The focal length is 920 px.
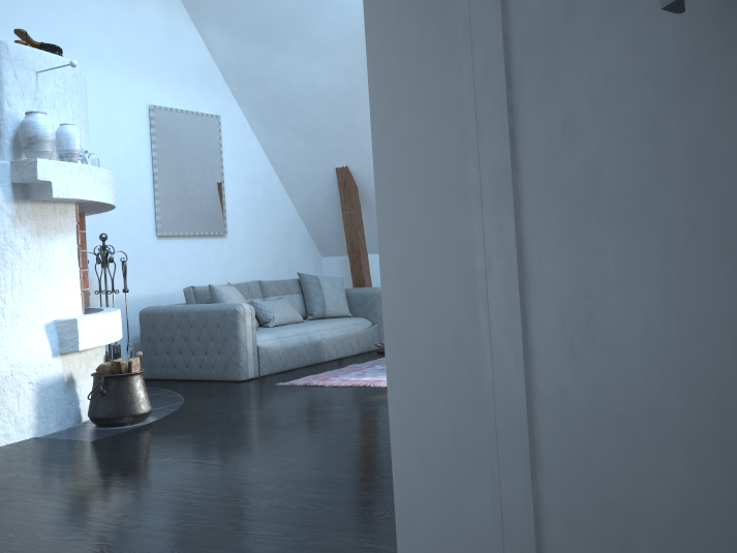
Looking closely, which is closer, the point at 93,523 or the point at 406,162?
the point at 406,162

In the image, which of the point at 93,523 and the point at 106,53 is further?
the point at 106,53

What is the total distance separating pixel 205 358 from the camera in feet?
24.1

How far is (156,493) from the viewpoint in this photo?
3736mm

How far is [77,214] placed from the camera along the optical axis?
5746 millimetres

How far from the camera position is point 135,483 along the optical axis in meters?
3.94

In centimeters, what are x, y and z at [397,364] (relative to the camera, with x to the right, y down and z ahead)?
(7, 20, 210)

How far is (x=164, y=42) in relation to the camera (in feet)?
27.7

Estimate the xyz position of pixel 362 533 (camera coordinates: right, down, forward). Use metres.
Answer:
(-0.02, 0.84, 3.03)

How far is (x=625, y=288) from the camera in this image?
1.07 meters

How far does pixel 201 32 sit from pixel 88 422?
14.9 ft

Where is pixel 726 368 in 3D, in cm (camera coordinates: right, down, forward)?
(35, 9, 90)

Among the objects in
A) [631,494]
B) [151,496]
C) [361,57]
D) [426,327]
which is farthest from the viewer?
[361,57]

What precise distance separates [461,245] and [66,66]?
4850 mm

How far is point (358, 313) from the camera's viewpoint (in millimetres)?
9133

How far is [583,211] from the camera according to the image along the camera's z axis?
1165mm

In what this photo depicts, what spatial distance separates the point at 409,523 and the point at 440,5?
1.14 metres

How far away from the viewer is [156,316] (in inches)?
299

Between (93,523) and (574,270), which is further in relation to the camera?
(93,523)

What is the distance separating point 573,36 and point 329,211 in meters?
8.86

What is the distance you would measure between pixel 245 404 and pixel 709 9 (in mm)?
5344

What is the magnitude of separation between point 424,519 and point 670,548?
101 cm

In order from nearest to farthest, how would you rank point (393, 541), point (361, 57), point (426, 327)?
point (426, 327), point (393, 541), point (361, 57)
